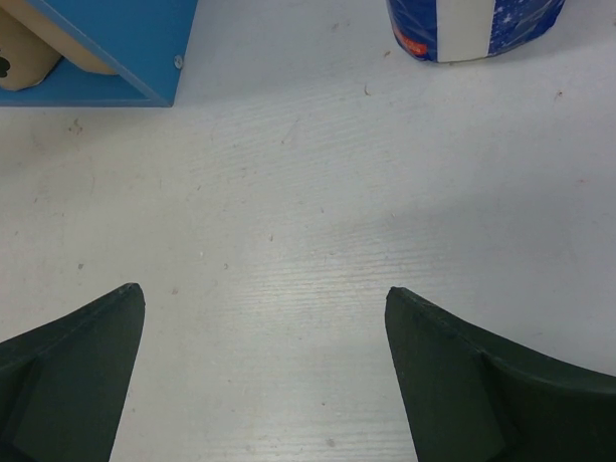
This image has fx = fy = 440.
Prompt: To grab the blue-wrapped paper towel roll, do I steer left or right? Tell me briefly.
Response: Right, that's it.

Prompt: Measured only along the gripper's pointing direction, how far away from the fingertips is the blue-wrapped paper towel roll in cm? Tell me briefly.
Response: Estimated 16.3 cm.

